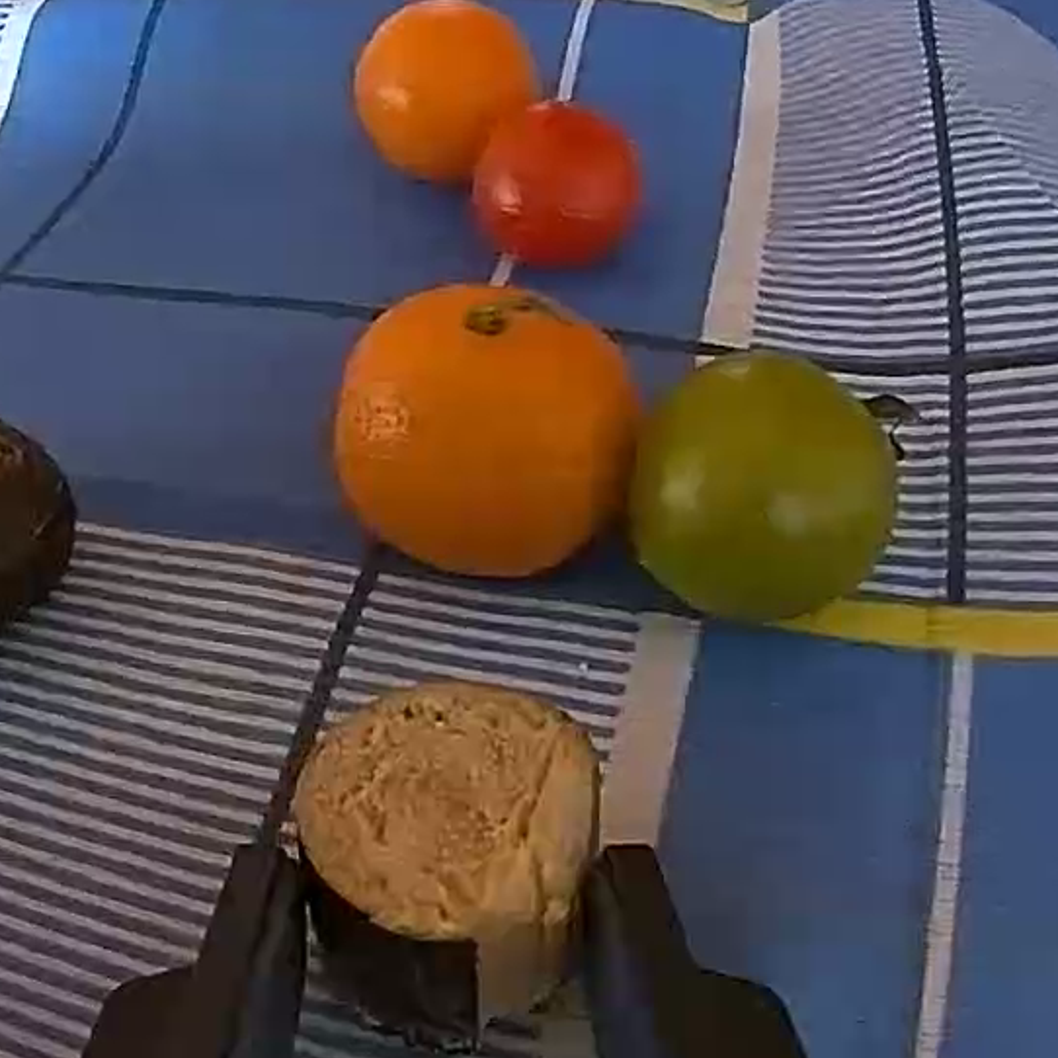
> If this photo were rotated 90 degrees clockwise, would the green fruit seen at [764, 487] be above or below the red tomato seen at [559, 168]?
below
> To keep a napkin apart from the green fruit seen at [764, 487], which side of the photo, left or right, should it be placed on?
left
